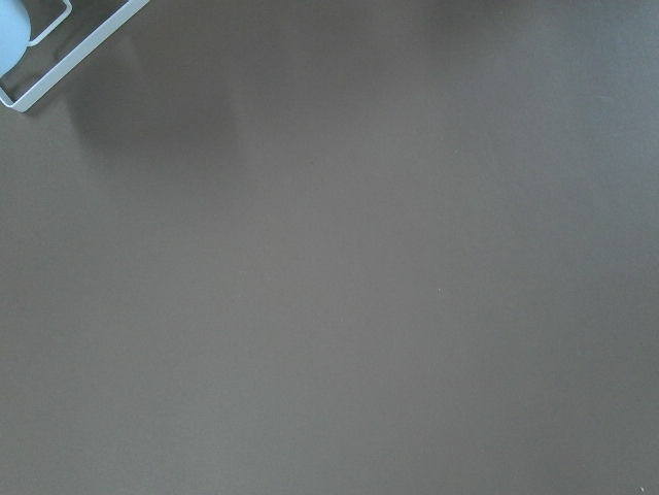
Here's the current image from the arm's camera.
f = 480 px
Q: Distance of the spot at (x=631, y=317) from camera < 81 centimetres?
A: Yep
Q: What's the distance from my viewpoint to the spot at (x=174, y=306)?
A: 36.6 centimetres
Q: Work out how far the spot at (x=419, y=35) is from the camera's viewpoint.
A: 35.5 centimetres
